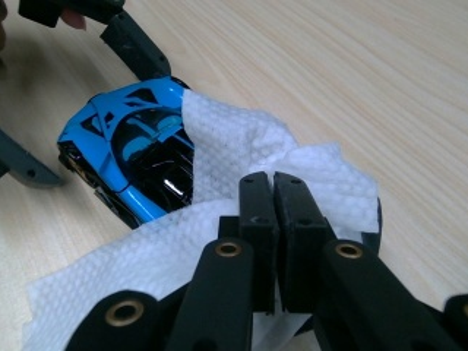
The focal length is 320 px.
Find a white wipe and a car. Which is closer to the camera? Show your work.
White wipe: pixel (246, 142), depth ≈ 12.3 cm
Car: pixel (125, 145), depth ≈ 14.6 cm
Compare the depths: 12.3 < 14.6
Closer: white wipe
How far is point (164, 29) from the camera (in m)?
0.23
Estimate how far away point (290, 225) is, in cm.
7.2
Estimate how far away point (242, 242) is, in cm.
7.0
